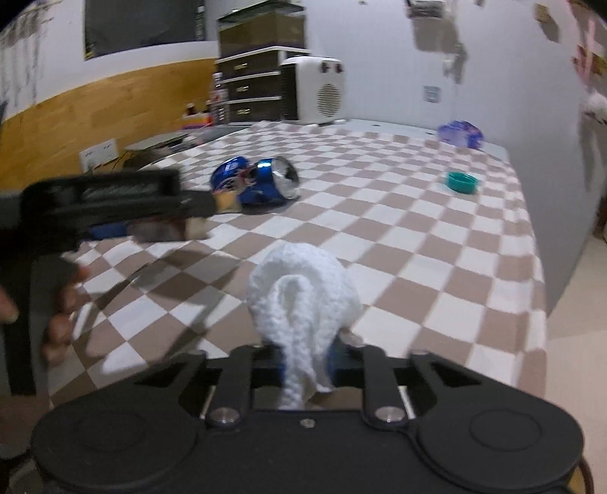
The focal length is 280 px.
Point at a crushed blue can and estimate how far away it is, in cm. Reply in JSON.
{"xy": [268, 181], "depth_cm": 30.6}
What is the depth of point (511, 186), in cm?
37.7
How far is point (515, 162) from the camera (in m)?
0.708
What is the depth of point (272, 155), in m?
0.546
